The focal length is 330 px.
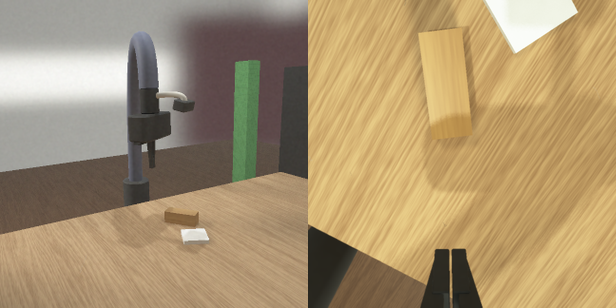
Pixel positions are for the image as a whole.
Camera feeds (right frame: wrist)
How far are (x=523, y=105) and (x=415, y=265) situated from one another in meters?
0.178

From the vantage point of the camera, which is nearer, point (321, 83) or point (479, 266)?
point (321, 83)

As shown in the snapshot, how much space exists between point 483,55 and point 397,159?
0.375 ft

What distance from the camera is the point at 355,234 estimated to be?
0.299m

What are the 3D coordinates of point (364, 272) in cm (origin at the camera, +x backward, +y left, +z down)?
(-128.8, 39.0, 47.5)

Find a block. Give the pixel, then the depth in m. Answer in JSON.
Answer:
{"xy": [446, 83], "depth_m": 0.242}

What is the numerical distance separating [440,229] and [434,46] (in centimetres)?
16.2

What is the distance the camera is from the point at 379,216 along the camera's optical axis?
0.296 meters

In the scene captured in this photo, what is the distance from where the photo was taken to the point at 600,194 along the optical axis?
0.299 metres

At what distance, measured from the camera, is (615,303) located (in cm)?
32.7

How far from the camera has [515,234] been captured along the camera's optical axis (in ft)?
1.001

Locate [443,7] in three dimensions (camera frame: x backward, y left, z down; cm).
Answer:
(-25.7, 1.5, -11.6)

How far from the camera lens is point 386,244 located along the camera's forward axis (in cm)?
30.2

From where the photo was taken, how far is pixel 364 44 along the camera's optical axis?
0.855ft

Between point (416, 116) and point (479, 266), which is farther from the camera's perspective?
point (479, 266)

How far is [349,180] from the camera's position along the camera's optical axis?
0.287m

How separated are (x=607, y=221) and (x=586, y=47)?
0.157 m

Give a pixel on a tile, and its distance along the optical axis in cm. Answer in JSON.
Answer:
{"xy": [528, 18], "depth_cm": 25.3}
